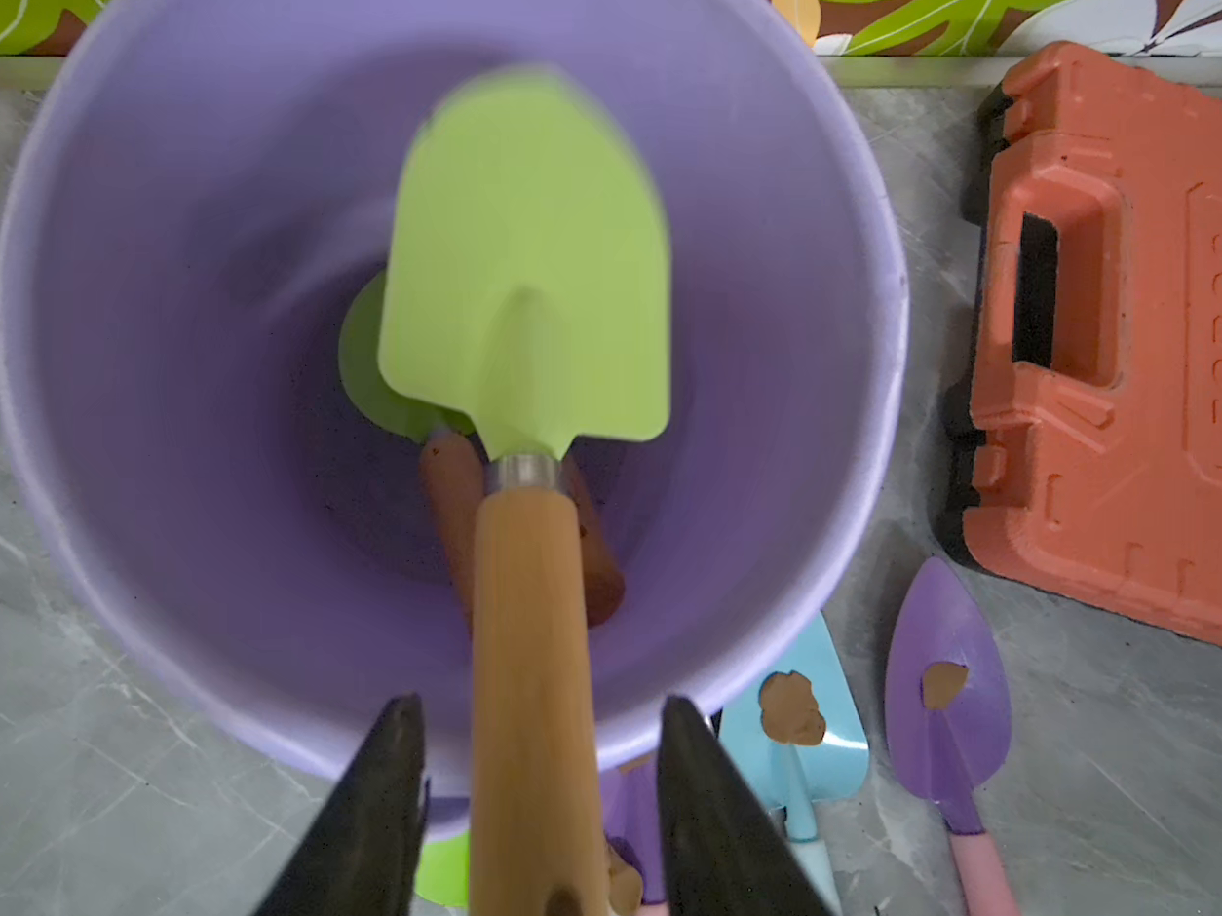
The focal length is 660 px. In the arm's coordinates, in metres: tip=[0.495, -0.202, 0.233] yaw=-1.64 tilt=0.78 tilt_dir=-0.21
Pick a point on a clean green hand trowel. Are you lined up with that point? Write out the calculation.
Clean green hand trowel: at (526, 279)
Going straight down, the gripper lands at: (537, 741)
Gap right in the picture ≈ 0.003 m
Gap up in the picture ≈ 0.087 m
Picture right, in the arm's axes = (cos(yaw), sin(yaw)) = (cos(-1.64), sin(-1.64)) = (-0.069, -0.998)
Picture up, in the arm's axes = (-sin(yaw), cos(yaw)) = (0.998, -0.069)
Move = gap right · picture right + gap up · picture up = 0.003 · (-0.069, -0.998) + 0.087 · (0.998, -0.069) = (0.087, -0.009) m
Goal = tip + move = (0.495, -0.202) + (0.087, -0.009) = (0.582, -0.211) m
Length of the move = √(0.087² + (-0.009)²) = 0.087 m
Lined up (within 0.02 m)? 0.087 ≥ 0.02, so no
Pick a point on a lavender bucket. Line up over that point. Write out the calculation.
Lavender bucket: at (93, 400)
Going straight down, the gripper lands at: (537, 741)
Gap right in the picture ≈ -0.092 m
Gap up in the picture ≈ 0.057 m
Picture right, in the arm's axes = (cos(yaw), sin(yaw)) = (cos(-1.64), sin(-1.64)) = (-0.069, -0.998)
Picture up, in the arm's axes = (-sin(yaw), cos(yaw)) = (0.998, -0.069)
Move = gap right · picture right + gap up · picture up = -0.092 · (-0.069, -0.998) + 0.057 · (0.998, -0.069) = (0.063, 0.088) m
Goal = tip + move = (0.495, -0.202) + (0.063, 0.088) = (0.558, -0.114) m
Length of the move = √(0.063² + 0.088²) = 0.108 m
Lined up to begin with (within 0.02 m)? 0.108 ≥ 0.02, so no
